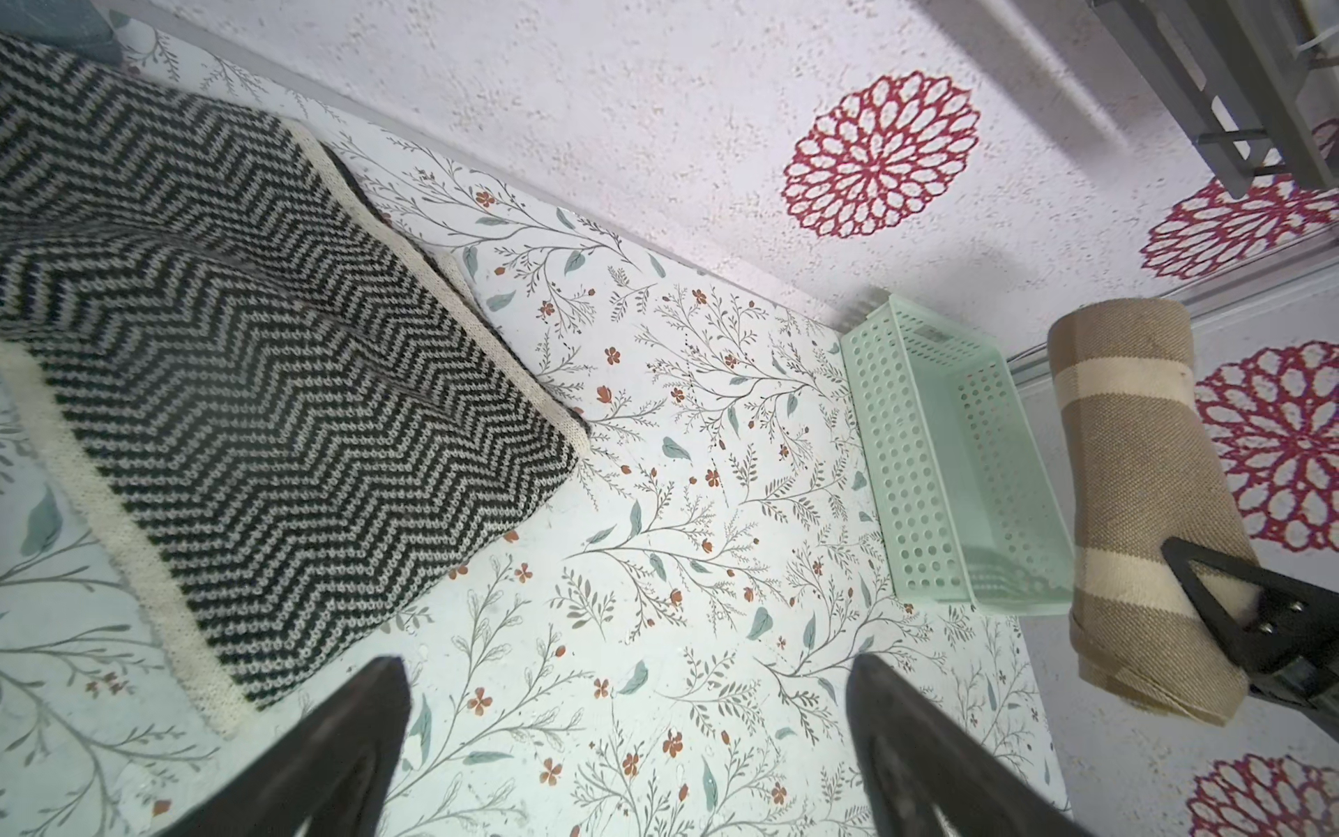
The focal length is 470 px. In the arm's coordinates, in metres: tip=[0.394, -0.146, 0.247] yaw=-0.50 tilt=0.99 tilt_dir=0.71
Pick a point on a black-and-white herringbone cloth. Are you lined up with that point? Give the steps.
Black-and-white herringbone cloth: at (318, 434)
Spot straight below the gripper: (450, 658)
Error right in the picture ≈ -0.093 m
Error up in the picture ≈ 0.108 m
Picture right, in the arm's axes = (cos(yaw), sin(yaw)) = (cos(-0.50), sin(-0.50)) = (0.878, -0.479)
Picture up, in the arm's axes = (-sin(yaw), cos(yaw)) = (0.479, 0.878)
Move = error right × picture right + error up × picture up = -0.093 × (0.878, -0.479) + 0.108 × (0.479, 0.878) = (-0.030, 0.139) m
Goal = tip + move = (0.394, -0.146) + (-0.030, 0.139) = (0.364, -0.007) m
Length of the move = √((-0.030)² + 0.139²) = 0.142 m
Lined up (within 0.02 m)? 0.142 ≥ 0.02, so no
